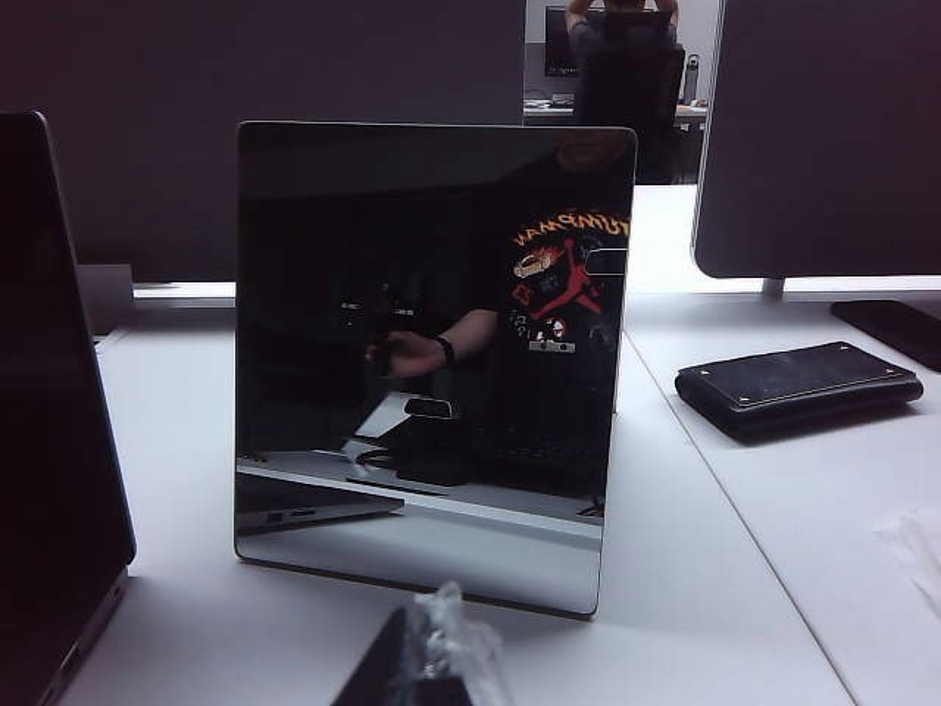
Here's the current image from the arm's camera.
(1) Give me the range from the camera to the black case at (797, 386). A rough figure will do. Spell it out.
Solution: twenty inches
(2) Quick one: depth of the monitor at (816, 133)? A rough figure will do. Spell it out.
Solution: twenty-seven inches
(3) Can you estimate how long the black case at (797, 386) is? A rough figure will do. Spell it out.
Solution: seven inches
